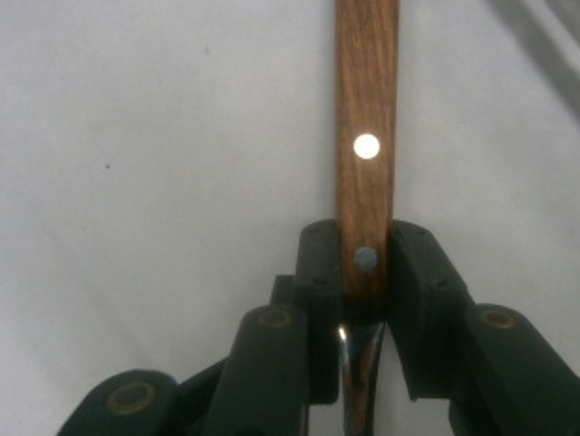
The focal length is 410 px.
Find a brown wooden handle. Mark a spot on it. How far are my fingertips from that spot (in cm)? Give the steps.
Where the fingertips would meet: at (357, 248), depth: about 11.2 cm
Brown wooden handle: at (362, 42), depth: about 7.9 cm
Forward = object depth - fingertip depth = 7.9 - 11.2 = -3.3 cm
Right of the fingertips: about -0.2 cm
Down from the fingertips: about -4.2 cm
Straight-line distance = sqrt(forward^2 + right^2 + down^2) = sqrt((-3.3)^2 + (-0.2)^2 + (-4.2)^2) = 5.3 cm
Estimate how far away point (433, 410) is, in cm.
11.1
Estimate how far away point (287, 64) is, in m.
0.11
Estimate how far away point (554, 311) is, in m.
0.11
